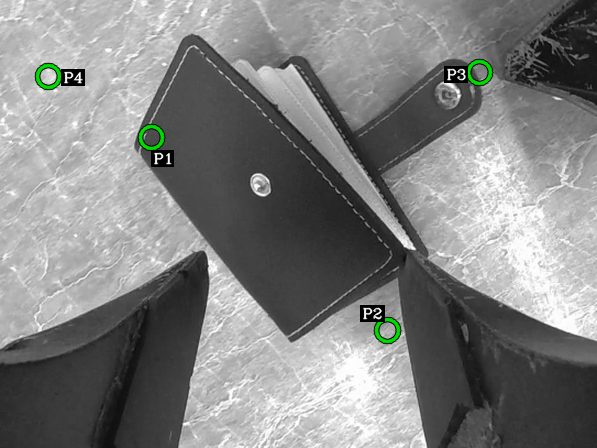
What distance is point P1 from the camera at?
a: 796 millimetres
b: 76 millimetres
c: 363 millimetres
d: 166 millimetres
d
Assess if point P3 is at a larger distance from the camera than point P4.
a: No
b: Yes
a
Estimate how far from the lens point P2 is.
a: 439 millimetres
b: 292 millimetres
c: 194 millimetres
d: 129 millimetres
c
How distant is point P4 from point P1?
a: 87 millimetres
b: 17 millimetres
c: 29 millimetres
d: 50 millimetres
a
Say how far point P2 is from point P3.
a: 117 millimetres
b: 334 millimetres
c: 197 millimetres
a
